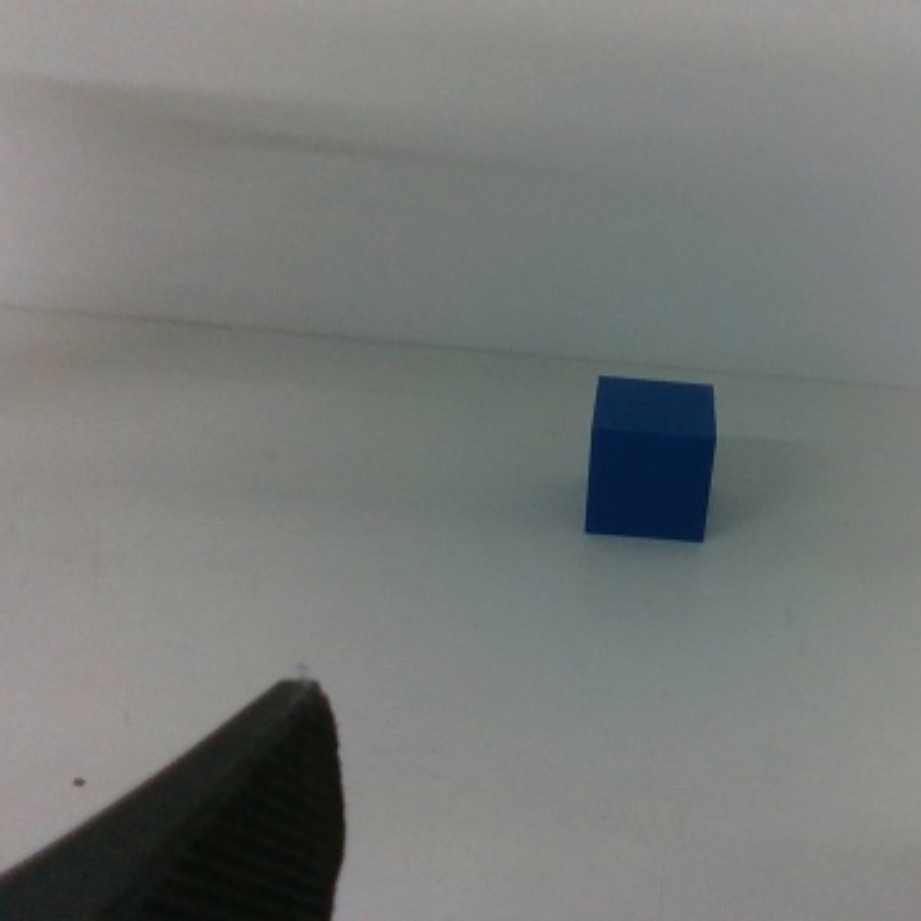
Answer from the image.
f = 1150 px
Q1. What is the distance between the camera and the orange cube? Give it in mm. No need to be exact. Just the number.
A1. Not found.

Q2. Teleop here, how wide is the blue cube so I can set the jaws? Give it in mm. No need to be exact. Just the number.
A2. 50

